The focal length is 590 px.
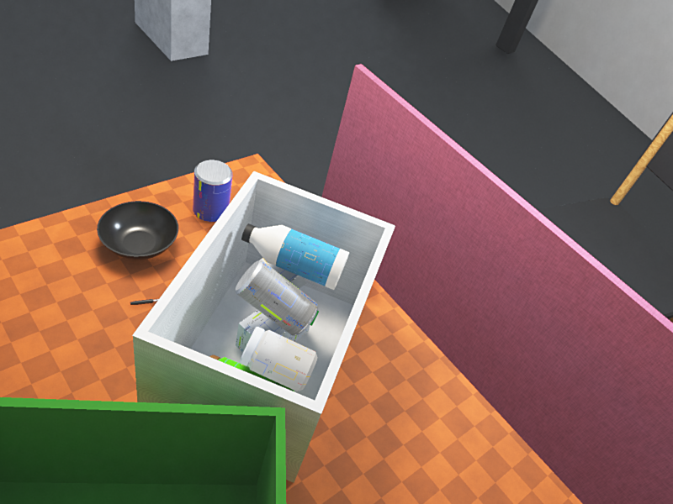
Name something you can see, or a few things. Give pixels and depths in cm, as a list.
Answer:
- bowl [137, 229]: 116.3 cm
- can [277, 298]: 91.3 cm
- jar [279, 359]: 87.9 cm

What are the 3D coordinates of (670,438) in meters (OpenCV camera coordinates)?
(0.621, 0.348, 1.101)

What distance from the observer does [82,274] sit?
42.15 inches

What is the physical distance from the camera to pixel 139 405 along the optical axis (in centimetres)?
69.6

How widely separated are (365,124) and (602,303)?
69.4 cm

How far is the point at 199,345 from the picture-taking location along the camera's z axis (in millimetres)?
1017

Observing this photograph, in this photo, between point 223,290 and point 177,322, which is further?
point 223,290

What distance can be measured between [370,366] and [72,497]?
50.9cm

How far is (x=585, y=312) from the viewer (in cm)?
115.2

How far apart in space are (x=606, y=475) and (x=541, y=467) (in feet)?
1.17

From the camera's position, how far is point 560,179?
2.73 m

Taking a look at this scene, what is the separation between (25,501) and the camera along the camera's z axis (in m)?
0.80

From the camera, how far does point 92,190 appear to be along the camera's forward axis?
6.813 ft

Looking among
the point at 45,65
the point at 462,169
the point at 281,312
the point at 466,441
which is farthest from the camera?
the point at 45,65

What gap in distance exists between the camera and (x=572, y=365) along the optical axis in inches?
48.15

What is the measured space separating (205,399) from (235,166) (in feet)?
2.23

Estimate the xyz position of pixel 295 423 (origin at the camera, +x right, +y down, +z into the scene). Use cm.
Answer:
(-5.3, 22.5, 77.4)

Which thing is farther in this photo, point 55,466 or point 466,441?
point 466,441
